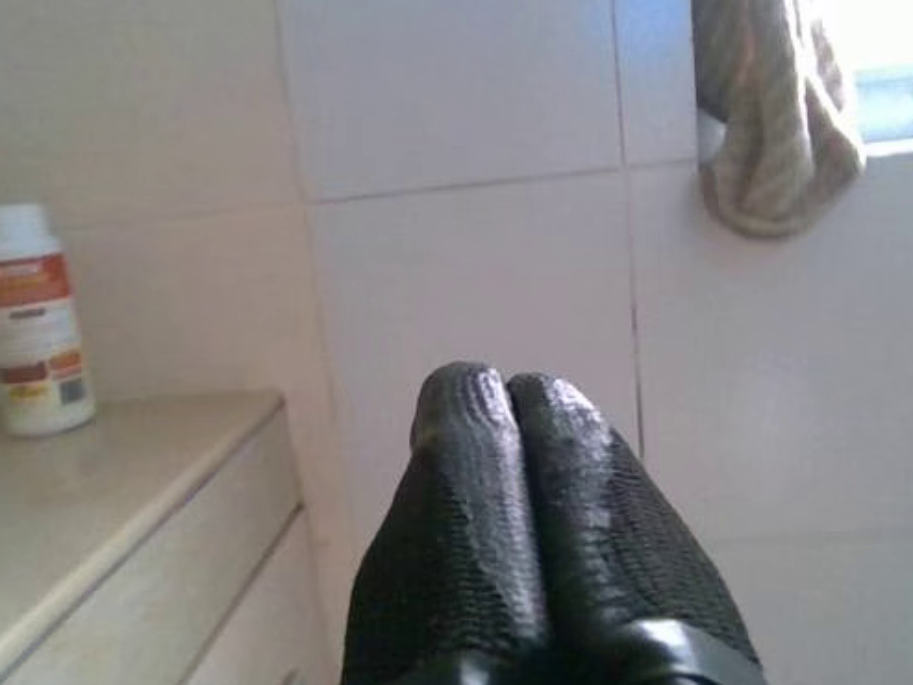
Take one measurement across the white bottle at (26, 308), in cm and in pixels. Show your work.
True size ≈ 17.9 cm
Edges: (5, 207), (53, 431)
Apparent size = √((53 - 5)² + (431 - 207)²) = 229 px
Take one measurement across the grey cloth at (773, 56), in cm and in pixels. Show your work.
True size ≈ 10.0 cm
Edges: (697, 61), (834, 53)
Apparent size = √((834 - 697)² + (61 - 53)²) = 137 px
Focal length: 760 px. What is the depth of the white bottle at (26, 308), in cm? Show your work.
Depth = focal length × true size / apparent size = 760 × 17.9 / 229 = 59.4 cm
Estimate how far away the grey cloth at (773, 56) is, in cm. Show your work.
Depth = focal length × true size / apparent size = 760 × 10.0 / 137 = 55.5 cm
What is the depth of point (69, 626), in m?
0.348
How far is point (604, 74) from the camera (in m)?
0.588
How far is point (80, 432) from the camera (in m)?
0.605
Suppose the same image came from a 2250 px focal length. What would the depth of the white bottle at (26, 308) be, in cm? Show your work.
Depth = focal length × true size / apparent size = 2250 × 17.9 / 229 = 175.9 cm
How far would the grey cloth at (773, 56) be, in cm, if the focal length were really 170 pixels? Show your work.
Depth = focal length × true size / apparent size = 170 × 10.0 / 137 = 12.4 cm
